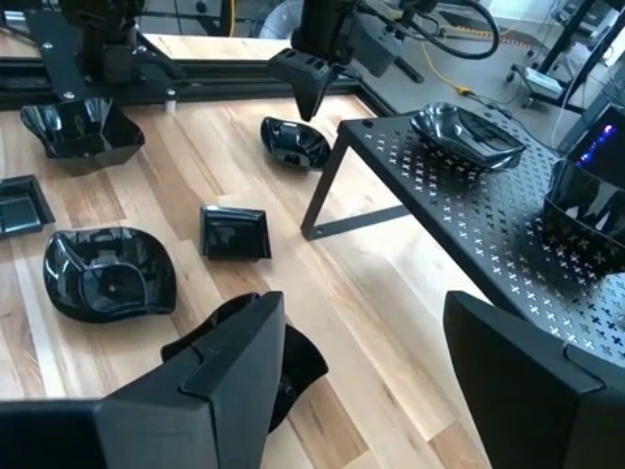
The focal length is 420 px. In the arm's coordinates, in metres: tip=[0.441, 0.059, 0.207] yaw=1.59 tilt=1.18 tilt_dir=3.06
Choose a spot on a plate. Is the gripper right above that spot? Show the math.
Plate: pixel (294, 141)
Where the gripper would land: below the picture
Offset right in the picture ~ -0.012 m
Offset up in the picture ~ 0.381 m
Picture right, in the arm's axes = (cos(yaw), sin(yaw)) = (cos(1.59), sin(1.59)) = (-0.019, 1.000)
Picture up, in the arm's axes = (-sin(yaw), cos(yaw)) = (-1.000, -0.019)
Move = offset right * picture right + offset up * picture up = -0.012 * (-0.019, 1.000) + 0.381 * (-1.000, -0.019) = (-0.381, -0.019) m
New position = tip + move = (0.441, 0.059) + (-0.381, -0.019) = (0.060, 0.040) m
Length of the move = sqrt((-0.381)**2 + (-0.019)**2) = 0.381 m
Lined up (within 0.02 m)? 0.381 >= 0.02, so no
